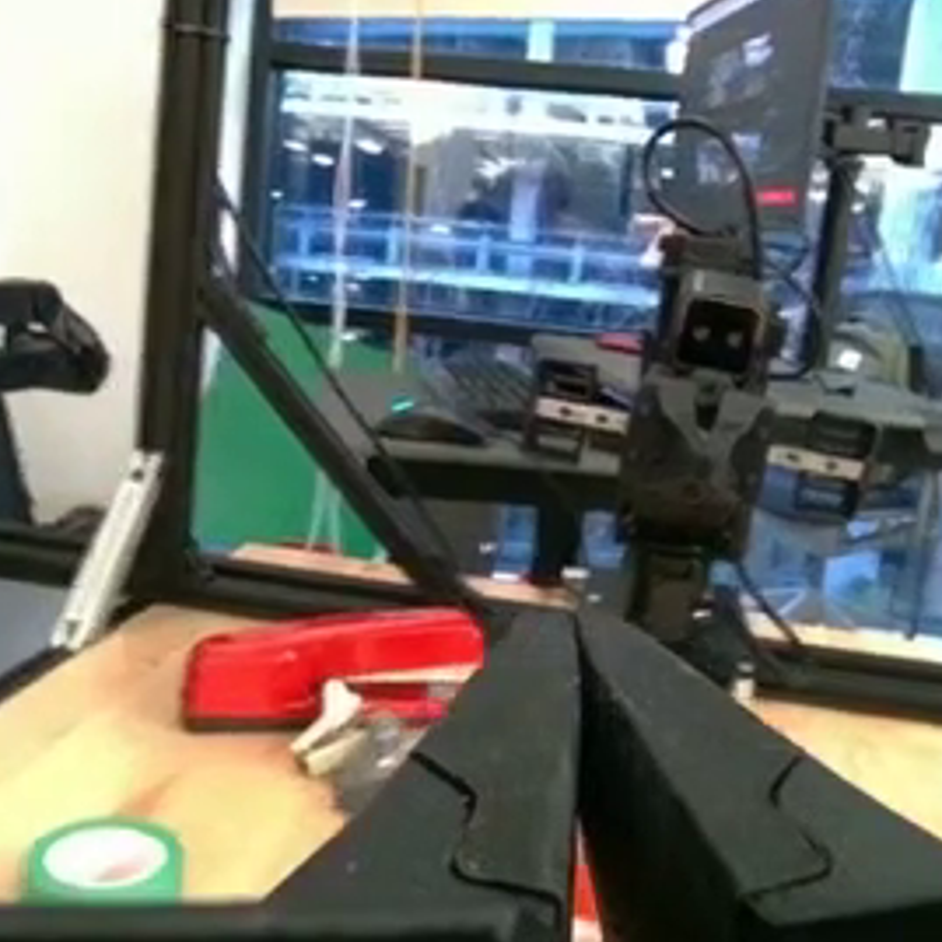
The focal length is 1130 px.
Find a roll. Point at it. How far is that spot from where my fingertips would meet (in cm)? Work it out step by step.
Where the fingertips would meet: pixel (586, 652), depth ≈ 10.9 cm
Roll: pixel (110, 859), depth ≈ 44.2 cm
Forward = object depth − fingertip depth = 44.2 − 10.9 = 33.3 cm
Right of the fingertips ≈ -15.5 cm
Down from the fingertips ≈ 13.9 cm
Distance = √(forward² + right² + down²) = √(33.3² + (-15.5)² + 13.9²) = 39.3 cm
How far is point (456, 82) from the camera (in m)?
3.72
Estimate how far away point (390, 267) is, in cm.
383.5
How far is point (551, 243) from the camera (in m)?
3.75
